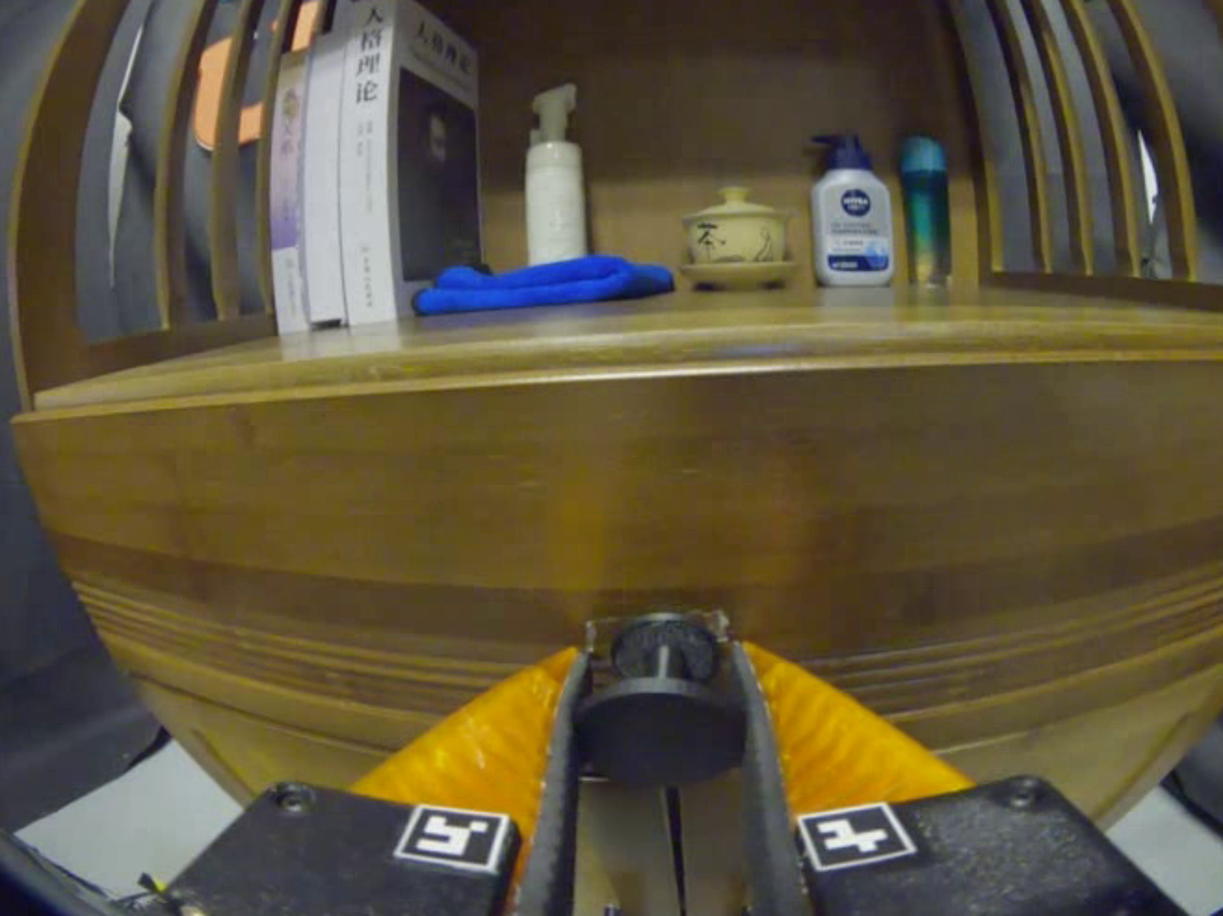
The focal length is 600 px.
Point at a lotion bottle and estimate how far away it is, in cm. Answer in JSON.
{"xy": [556, 166], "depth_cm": 39.9}
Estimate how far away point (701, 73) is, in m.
0.412
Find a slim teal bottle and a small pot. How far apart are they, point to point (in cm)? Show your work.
Slim teal bottle: pixel (920, 153), depth ~ 40.1 cm
Small pot: pixel (738, 227), depth ~ 38.2 cm
Gap across the image ~ 18.1 cm
Depth gap = 40.1 - 38.2 = 1.9 cm
Distance = sqrt(gap across the image**2 + depth gap**2) = sqrt(18.1**2 + 1.9**2) = 18.2 cm
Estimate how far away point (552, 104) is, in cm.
39.8
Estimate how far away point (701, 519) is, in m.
0.142
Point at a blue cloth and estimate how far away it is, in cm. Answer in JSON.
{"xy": [590, 277], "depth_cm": 33.6}
